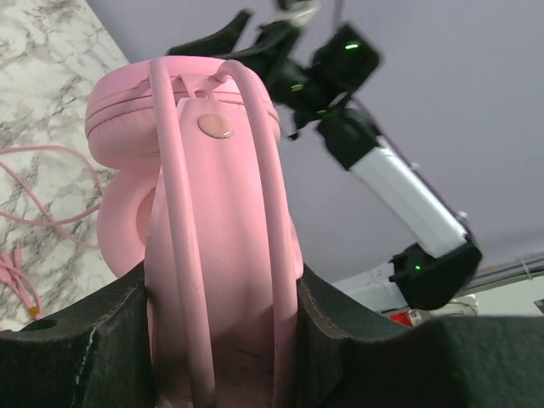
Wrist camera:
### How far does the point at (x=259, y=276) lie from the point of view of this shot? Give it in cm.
10.5 cm

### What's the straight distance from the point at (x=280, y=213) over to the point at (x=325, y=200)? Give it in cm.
79.9 cm

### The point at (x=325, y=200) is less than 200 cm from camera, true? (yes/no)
Yes

